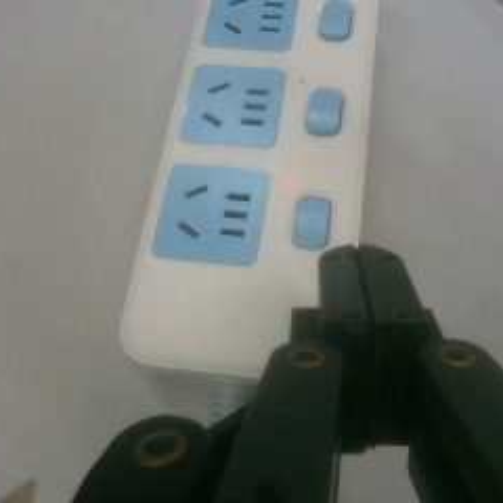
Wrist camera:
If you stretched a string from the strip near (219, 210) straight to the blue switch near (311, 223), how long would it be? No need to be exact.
I get 3 cm.

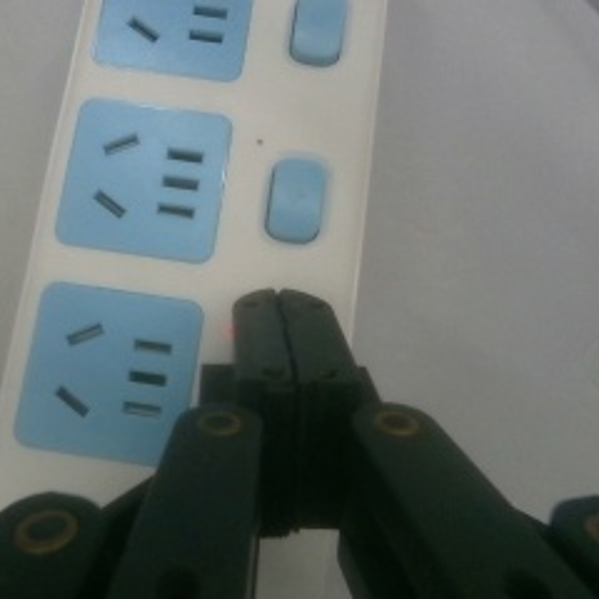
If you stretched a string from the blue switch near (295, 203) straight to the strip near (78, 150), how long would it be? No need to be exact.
I get 5 cm.

